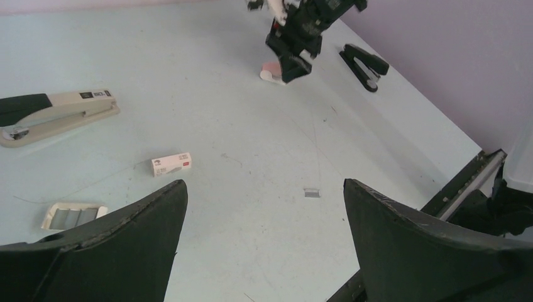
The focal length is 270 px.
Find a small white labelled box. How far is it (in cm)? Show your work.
Location: (167, 165)
Endpoints: (153, 168), (191, 160)
Span in pixels = √((191 - 153)² + (168 - 160)²) = 39 px
Real span ≈ 5.3 cm
Distance from the camera = focal length · real span / span in pixels = 270 · 5.3 / 39 = 36.7 cm
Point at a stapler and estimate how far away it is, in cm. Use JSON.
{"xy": [369, 66], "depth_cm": 66.5}
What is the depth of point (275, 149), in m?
0.49
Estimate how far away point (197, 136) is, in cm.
46.0
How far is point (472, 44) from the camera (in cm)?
66.3
